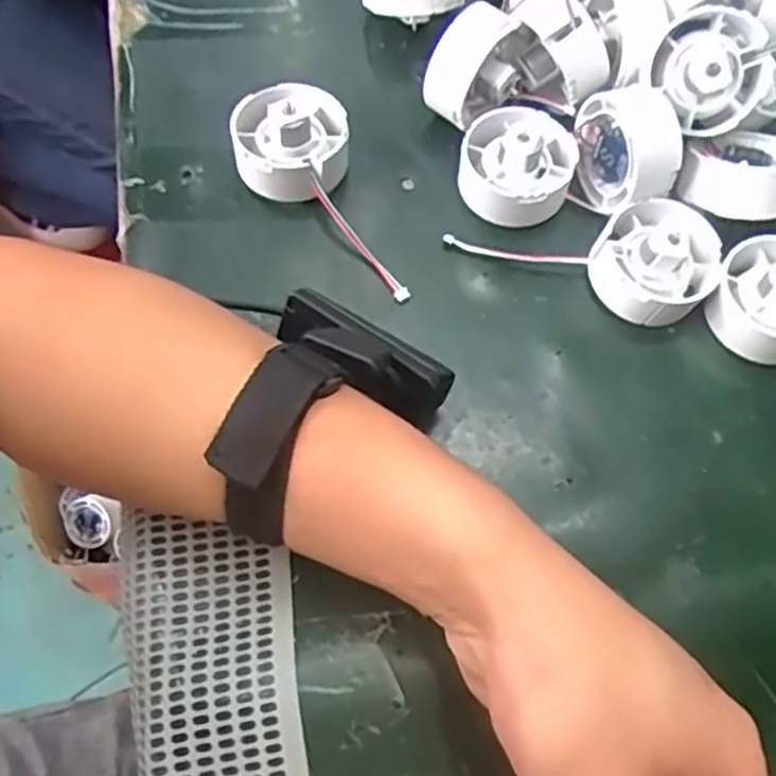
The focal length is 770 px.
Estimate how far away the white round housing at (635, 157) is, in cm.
36.0
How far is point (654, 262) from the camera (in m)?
0.335
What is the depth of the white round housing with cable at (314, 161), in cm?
36.1
